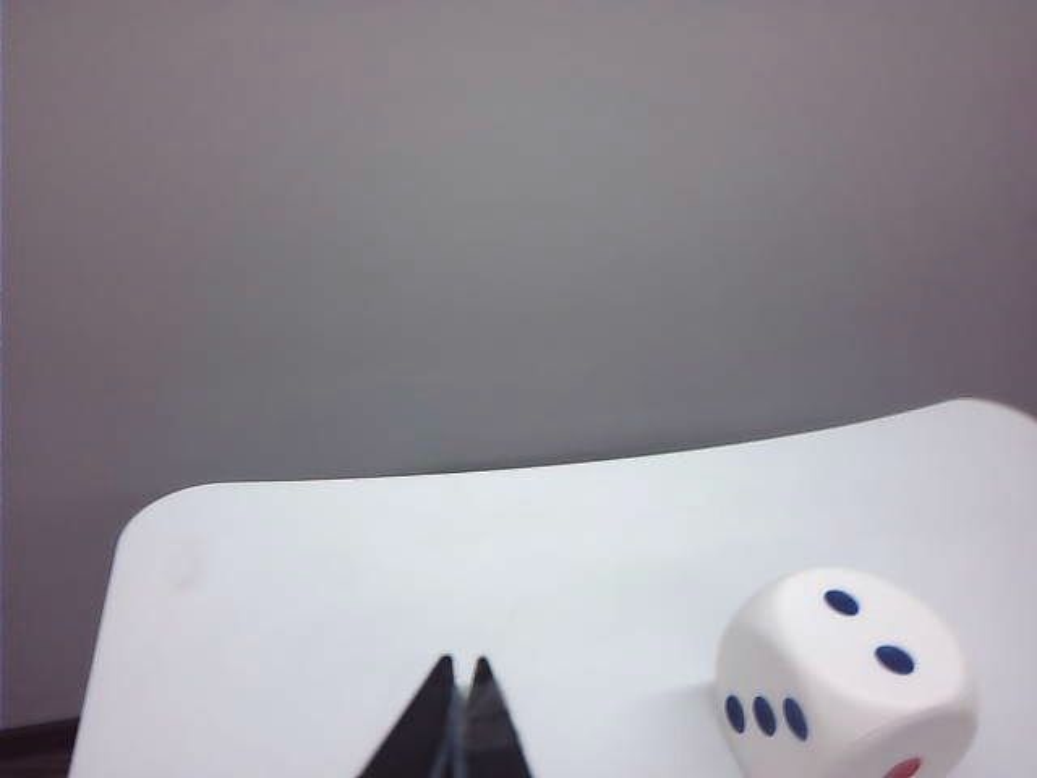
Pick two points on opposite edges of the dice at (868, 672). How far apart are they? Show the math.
Physical size ≈ 10.7 cm
Opposite edges: (715, 672), (968, 672)
Size in pixels = 968 - 715 = 253 px
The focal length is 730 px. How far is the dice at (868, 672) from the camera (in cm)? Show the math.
Depth = focal length × physical size / size in pixels = 730 × 10.7 / 253 = 30.9 cm
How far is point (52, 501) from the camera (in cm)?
81.7
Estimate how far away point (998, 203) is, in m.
0.967
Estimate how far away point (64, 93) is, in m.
0.618
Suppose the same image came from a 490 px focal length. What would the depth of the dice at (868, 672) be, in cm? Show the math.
Depth = focal length × physical size / size in pixels = 490 × 10.7 / 253 = 20.7 cm
